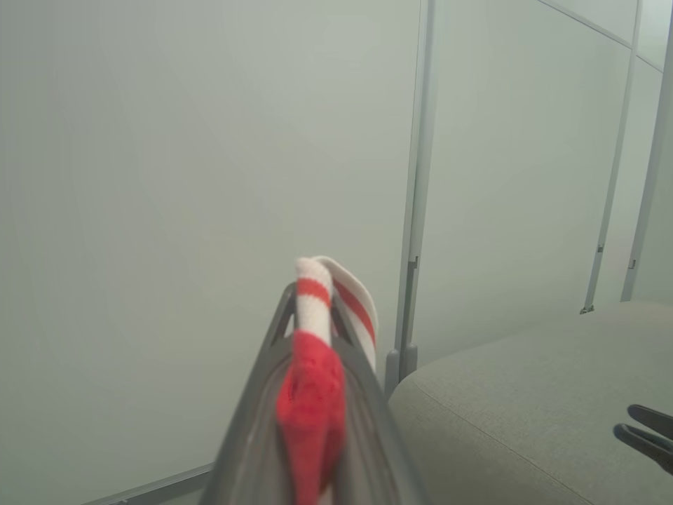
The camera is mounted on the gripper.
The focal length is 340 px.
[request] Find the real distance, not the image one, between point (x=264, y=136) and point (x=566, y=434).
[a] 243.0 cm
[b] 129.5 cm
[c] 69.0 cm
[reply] c
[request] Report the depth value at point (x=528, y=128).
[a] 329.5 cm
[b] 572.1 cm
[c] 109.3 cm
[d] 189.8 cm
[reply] c
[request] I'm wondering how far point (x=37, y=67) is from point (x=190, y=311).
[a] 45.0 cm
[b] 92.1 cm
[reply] a
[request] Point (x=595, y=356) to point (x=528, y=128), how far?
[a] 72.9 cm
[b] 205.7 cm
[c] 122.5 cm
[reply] a
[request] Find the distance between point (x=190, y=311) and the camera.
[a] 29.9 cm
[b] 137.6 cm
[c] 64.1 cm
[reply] c
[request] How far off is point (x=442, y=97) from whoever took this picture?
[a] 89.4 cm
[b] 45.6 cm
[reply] a
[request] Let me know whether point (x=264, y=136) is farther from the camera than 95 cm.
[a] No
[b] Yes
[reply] a
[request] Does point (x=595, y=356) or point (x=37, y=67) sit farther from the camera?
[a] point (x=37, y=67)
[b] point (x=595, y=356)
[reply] b
